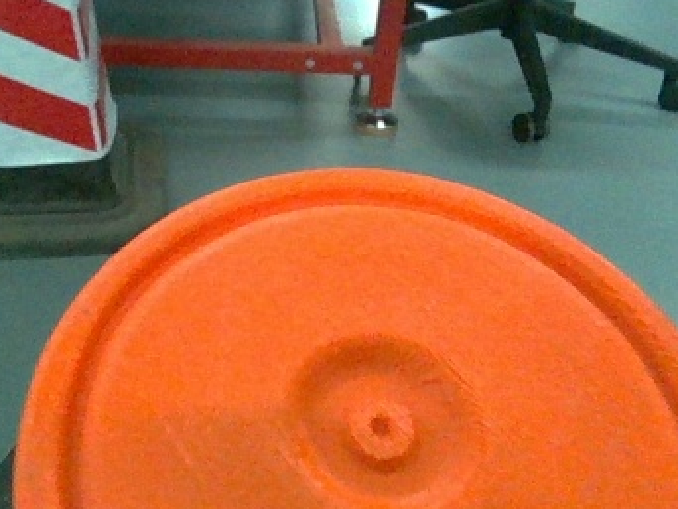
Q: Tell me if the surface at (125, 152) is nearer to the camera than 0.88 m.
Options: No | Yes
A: No
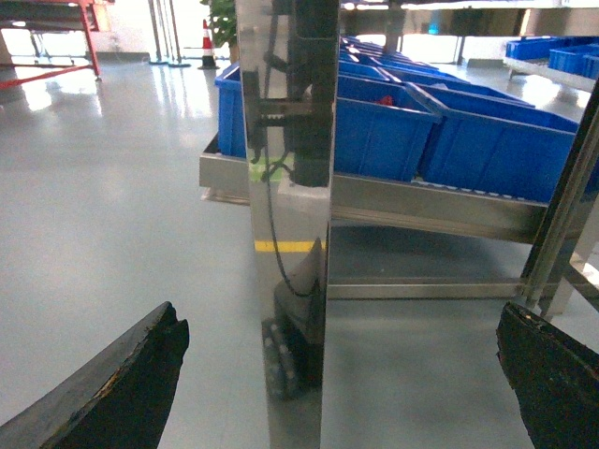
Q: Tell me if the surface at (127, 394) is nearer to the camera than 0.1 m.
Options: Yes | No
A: Yes
